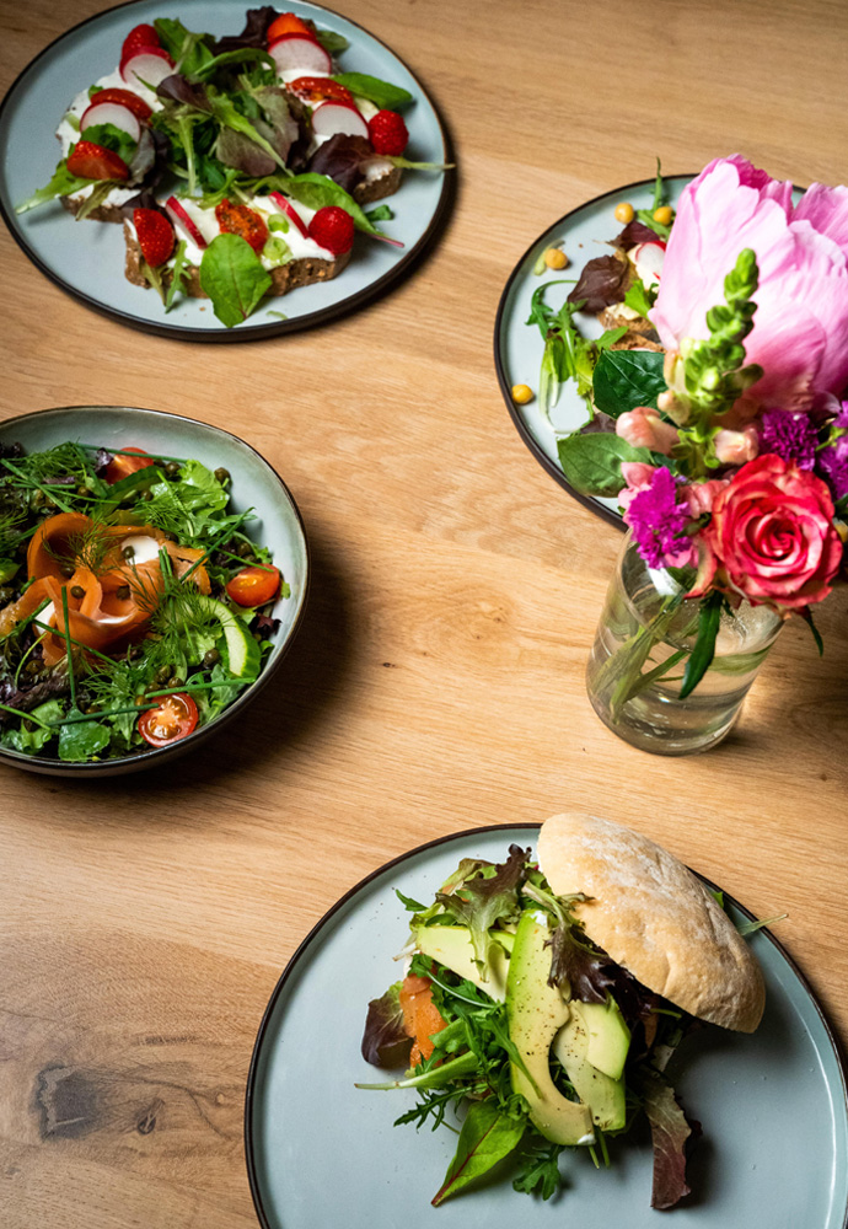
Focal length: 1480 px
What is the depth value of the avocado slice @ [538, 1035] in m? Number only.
0.633

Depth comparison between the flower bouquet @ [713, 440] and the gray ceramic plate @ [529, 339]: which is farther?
gray ceramic plate

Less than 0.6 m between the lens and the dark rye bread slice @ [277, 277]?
Nope

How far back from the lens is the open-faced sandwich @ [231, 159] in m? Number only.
0.865

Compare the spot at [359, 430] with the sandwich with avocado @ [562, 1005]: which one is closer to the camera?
sandwich with avocado @ [562, 1005]

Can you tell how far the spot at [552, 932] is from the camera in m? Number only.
0.639

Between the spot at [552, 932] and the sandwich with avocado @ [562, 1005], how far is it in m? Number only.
0.031

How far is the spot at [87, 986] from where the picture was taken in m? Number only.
0.695

